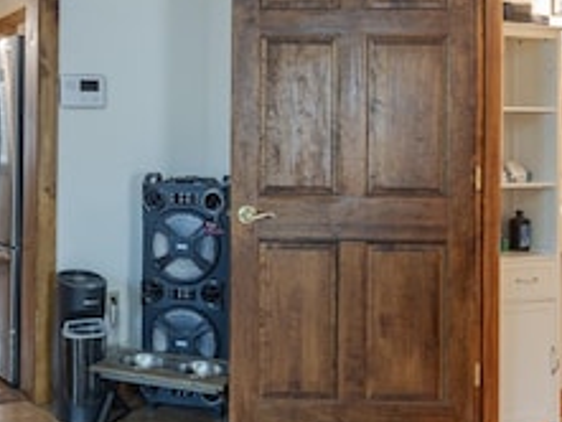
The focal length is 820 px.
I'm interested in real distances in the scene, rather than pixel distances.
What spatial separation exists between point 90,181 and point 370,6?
155cm

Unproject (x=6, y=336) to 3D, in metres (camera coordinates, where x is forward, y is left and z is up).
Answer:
(3.99, 1.38, -0.64)

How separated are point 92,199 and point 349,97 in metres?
1.38

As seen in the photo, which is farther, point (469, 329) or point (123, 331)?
point (123, 331)

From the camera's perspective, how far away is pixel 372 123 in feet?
10.8

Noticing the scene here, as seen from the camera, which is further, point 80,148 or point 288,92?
point 80,148

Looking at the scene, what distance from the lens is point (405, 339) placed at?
3.36 m

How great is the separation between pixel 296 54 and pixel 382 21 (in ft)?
1.16

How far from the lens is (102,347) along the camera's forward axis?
11.7 ft

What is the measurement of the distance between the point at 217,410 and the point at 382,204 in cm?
113

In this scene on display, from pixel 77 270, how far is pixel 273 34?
4.90ft

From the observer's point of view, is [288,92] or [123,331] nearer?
[288,92]

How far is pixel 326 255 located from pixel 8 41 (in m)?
1.99

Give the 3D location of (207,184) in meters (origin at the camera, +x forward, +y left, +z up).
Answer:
(3.65, 0.34, 0.12)

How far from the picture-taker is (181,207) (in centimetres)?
363

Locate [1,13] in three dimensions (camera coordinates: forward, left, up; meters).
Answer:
(5.88, 2.13, 1.50)

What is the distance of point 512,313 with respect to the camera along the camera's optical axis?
3815 millimetres

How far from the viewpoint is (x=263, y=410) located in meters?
3.30

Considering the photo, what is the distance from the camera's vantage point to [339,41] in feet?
10.6

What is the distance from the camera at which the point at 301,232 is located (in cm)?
327

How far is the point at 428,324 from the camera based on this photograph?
337cm
